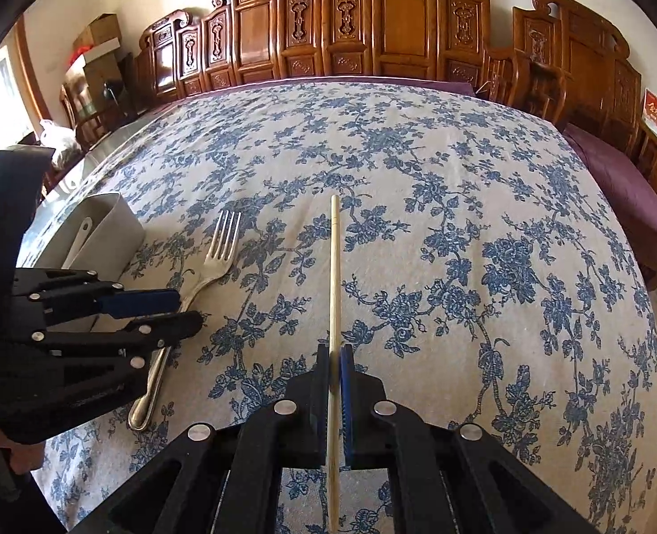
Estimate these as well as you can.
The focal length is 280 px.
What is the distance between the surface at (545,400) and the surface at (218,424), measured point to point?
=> 19.3 cm
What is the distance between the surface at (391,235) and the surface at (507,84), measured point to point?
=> 68.5 cm
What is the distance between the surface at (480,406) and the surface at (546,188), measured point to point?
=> 26.2 cm
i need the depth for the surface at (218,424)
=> 12.8 cm
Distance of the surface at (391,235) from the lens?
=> 20.1 cm
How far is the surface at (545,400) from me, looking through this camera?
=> 11.0 cm
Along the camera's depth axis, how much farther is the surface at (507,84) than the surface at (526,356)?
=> 35.5 cm
